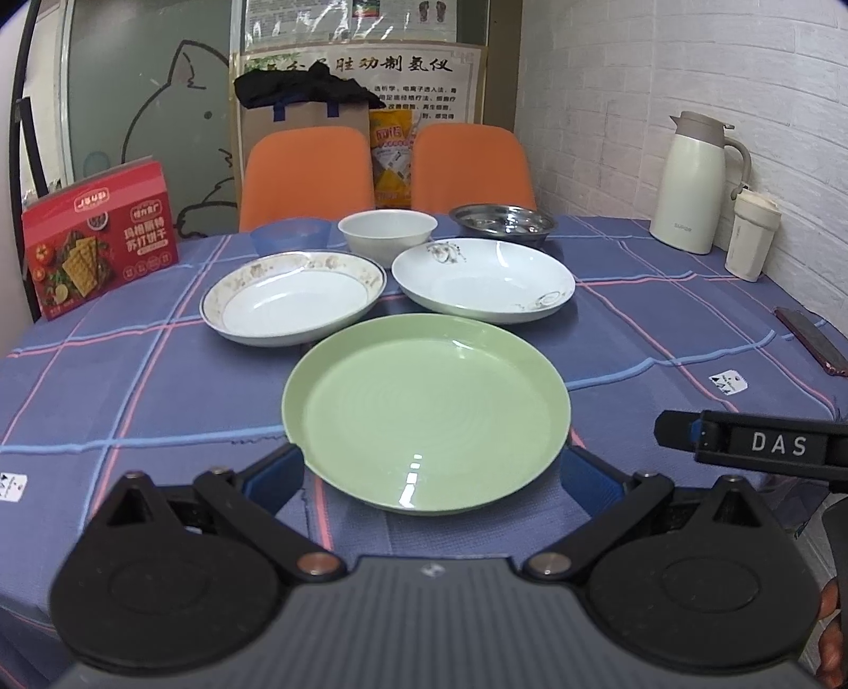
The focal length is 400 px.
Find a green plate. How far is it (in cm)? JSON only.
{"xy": [413, 412], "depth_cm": 25.0}
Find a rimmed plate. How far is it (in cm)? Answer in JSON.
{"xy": [292, 297], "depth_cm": 36.5}
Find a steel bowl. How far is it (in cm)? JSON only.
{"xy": [510, 223], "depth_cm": 51.7}
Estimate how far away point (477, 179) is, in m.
1.019
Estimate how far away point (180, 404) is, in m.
0.238
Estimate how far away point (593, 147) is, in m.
0.936
